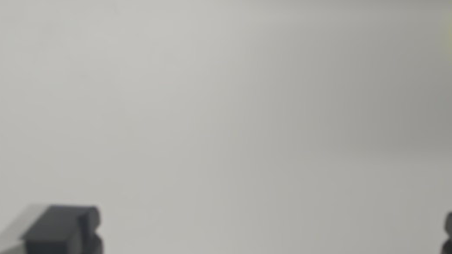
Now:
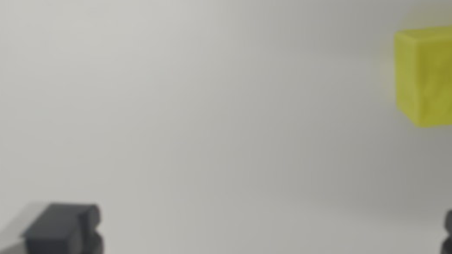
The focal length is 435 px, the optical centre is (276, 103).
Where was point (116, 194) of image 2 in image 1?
[253, 153]
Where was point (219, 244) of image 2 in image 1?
[332, 185]
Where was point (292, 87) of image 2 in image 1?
[380, 58]
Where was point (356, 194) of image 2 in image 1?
[434, 136]
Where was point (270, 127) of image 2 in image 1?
[366, 91]
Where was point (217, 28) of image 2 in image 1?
[323, 20]
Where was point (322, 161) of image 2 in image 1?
[407, 113]
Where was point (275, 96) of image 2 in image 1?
[368, 66]
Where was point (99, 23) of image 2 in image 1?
[237, 26]
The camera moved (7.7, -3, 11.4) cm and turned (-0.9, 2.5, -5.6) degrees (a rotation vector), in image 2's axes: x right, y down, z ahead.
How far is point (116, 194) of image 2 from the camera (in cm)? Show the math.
Match in image 1: (253, 153)
Lens distortion: small
Corrected for the turn = (253, 153) rotated by (0.9, -2.5, 5.6) degrees = (230, 143)
Shift in x = 230 - 116 = 114 px
Pixels from centre = 230 - 276 = -46 px
Depth = (focal length * move right - pixels from centre * move ahead) / shift = (435 * 7.7 - (-46) * 11.4) / 114 = (3349.5 - (-524.4)) / 114 = 3873.9 / 114 = 34.0 cm
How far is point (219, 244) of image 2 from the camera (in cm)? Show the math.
Match in image 1: (332, 185)
Lens distortion: small
Corrected for the turn = (332, 185) rotated by (0.9, -2.5, 5.6) degrees = (305, 182)
Shift in x = 305 - 219 = 86 px
Pixels from centre = 305 - 276 = 29 px
Depth = (focal length * move right - pixels from centre * move ahead) / shift = (435 * 7.7 - 29 * 11.4) / 86 = (3349.5 - 330.6) / 86 = 3018.9 / 86 = 35.1 cm
